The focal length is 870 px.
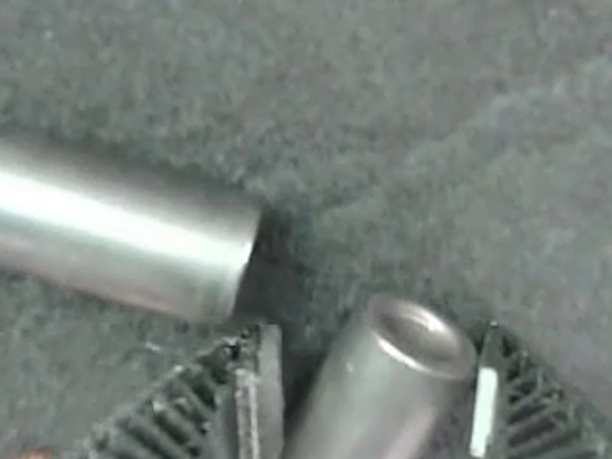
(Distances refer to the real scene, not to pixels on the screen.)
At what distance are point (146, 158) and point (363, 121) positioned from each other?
0.114ft

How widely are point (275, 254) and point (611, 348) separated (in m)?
0.057

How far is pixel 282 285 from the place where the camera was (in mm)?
145

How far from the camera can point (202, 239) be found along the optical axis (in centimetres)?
12.2

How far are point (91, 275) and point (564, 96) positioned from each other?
0.073m

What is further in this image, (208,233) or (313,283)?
(313,283)

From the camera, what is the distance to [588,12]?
0.398 ft

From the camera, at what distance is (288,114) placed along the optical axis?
5.20 inches

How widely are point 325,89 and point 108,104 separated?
3.4 cm

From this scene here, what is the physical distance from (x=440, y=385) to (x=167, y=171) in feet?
0.164

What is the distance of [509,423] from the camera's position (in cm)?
10.8

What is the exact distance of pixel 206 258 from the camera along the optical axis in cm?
12.2

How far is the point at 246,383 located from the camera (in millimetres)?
122

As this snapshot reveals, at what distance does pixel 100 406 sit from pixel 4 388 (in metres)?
0.018

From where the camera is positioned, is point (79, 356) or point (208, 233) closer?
point (208, 233)

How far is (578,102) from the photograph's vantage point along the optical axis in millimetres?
126

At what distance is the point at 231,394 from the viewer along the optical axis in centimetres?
11.9

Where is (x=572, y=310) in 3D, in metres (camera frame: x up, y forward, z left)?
(-0.013, 0.140, -0.043)

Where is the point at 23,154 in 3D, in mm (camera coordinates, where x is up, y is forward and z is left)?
(11, 124, 40)

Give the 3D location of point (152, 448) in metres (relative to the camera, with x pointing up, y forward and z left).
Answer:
(-0.026, 0.104, 0.018)
